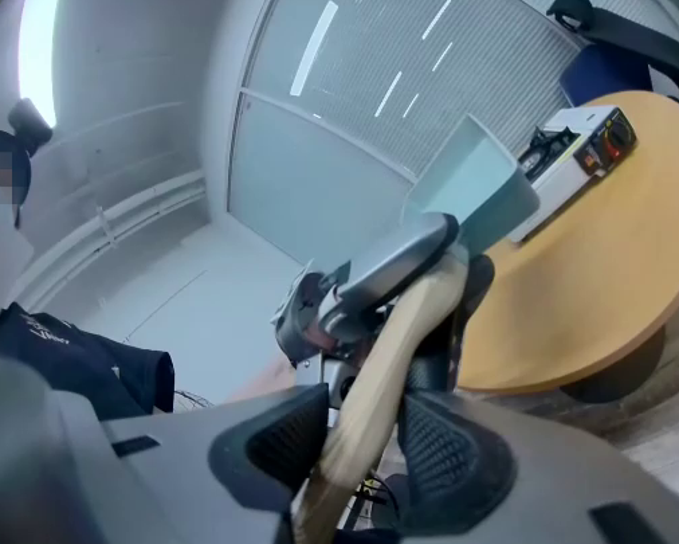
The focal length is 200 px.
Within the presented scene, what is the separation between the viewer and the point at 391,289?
0.100 m

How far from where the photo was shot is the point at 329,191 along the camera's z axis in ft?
4.083

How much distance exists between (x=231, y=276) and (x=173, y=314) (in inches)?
22.25

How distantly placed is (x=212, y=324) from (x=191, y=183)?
4.273 ft

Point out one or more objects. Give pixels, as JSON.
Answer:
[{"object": "wooden handle", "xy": [381, 357]}]

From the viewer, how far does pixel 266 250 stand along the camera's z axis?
180.2 cm

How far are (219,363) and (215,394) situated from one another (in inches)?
8.43

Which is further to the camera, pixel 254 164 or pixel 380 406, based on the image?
pixel 254 164

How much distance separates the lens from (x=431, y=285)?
0.281 ft

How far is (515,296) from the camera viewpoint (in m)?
0.270

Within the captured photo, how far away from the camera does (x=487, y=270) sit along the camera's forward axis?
111 millimetres

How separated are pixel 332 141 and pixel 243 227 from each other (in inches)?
45.40

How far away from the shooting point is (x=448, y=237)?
84mm

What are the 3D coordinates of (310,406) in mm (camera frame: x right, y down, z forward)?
(-15, 62, 84)

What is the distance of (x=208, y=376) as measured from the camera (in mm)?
1199

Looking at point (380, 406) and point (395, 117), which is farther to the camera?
point (395, 117)

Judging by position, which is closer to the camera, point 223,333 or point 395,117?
point 395,117

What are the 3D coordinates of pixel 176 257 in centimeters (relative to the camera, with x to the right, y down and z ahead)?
(-153.3, -15.4, 166.7)
